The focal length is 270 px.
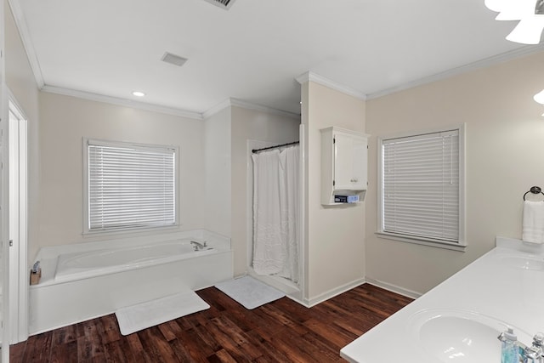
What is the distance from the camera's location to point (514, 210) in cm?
232

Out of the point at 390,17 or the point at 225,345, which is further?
the point at 225,345

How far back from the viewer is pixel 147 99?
3.57m

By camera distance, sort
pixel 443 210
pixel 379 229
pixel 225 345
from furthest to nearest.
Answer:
1. pixel 379 229
2. pixel 443 210
3. pixel 225 345

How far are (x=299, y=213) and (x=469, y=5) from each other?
2144mm

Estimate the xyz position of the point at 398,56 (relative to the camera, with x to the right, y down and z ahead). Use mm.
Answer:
(1136, -1124, 2408)

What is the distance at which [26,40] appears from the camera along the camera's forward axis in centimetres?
208

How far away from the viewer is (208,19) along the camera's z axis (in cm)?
188

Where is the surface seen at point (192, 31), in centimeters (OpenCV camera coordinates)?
(-60, -113, 201)

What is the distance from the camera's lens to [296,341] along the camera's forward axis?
224cm

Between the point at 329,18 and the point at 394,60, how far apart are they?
96cm

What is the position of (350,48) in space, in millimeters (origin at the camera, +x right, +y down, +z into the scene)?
(673, -1135, 2291)

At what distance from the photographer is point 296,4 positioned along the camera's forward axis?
1730mm

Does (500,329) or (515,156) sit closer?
(500,329)

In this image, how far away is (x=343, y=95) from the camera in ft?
10.5

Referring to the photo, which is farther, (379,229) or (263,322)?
(379,229)

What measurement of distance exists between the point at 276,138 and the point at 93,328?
123 inches

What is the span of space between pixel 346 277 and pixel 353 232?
1.80 ft

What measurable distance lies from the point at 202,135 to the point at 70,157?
1.77 m

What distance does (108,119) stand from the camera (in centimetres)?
353

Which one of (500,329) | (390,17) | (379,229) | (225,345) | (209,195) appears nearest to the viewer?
(500,329)

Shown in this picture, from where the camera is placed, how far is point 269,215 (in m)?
3.56

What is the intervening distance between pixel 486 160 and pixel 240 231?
2.87 metres
